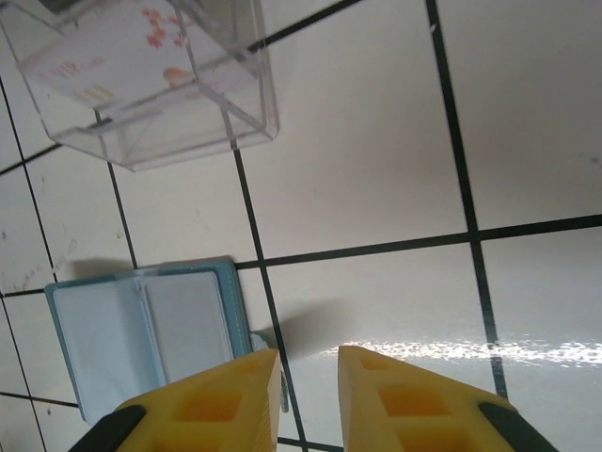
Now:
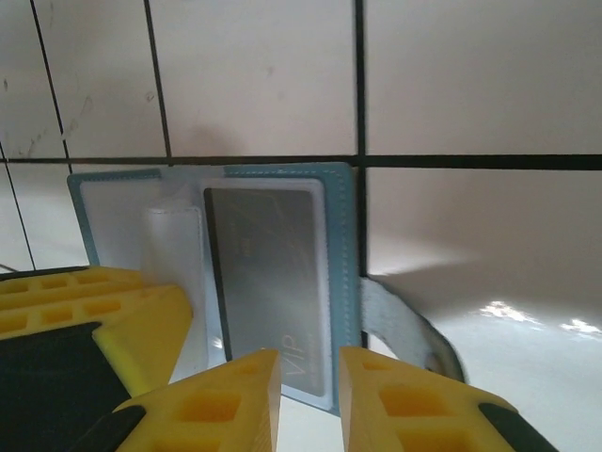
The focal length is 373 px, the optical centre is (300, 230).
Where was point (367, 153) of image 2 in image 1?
[264, 258]
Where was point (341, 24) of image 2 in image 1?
[234, 184]
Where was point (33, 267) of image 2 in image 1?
[26, 387]
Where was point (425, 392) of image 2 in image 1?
on the gripper
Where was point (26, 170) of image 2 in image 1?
[21, 301]
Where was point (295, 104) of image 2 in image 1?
[216, 232]
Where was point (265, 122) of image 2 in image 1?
[200, 246]
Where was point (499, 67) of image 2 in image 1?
[320, 202]
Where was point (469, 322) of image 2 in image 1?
hidden
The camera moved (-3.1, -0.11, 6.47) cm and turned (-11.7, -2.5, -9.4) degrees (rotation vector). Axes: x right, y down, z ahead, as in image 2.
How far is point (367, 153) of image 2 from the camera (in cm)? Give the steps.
Same point in image 1: (264, 258)
Lens distortion: small
With the camera's turn undone = (264, 258) rotated by (11.7, 2.5, 9.4) degrees = (282, 177)
Disparity in x = 282 − 367 = -85 px
Pixels from centre = 282 − 300 = -18 px
Depth = (focal length × move right − pixels from centre × move ahead) ÷ disparity = (373 × (-3.1) − (-18) × 6.47) ÷ (-85) = (-1156.3 − (-116.46)) ÷ (-85) = -1039.84 ÷ (-85) = 12.2 cm
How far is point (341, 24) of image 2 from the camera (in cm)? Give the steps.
Same point in image 1: (234, 184)
Lens distortion: small
With the camera's turn undone = (234, 184) rotated by (11.7, 2.5, 9.4) degrees = (263, 95)
Disparity in x = 263 − 341 = -78 px
Pixels from centre = 263 − 300 = -37 px
Depth = (focal length × move right − pixels from centre × move ahead) ÷ disparity = (373 × (-3.1) − (-37) × 6.47) ÷ (-78) = (-1156.3 − (-239.39)) ÷ (-78) = -916.91 ÷ (-78) = 11.8 cm
